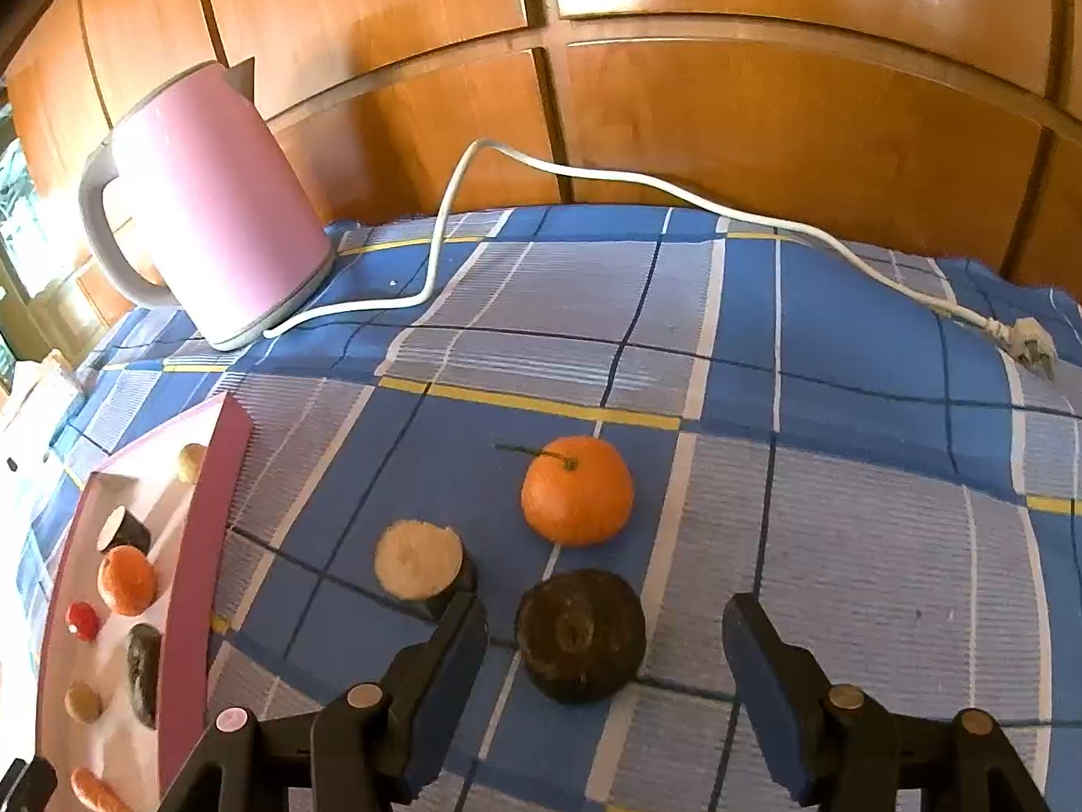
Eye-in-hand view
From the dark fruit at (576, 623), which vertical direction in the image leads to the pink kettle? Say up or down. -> Up
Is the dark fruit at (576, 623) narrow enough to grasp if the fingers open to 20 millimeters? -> No
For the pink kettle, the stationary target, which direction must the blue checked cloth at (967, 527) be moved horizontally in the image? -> Left
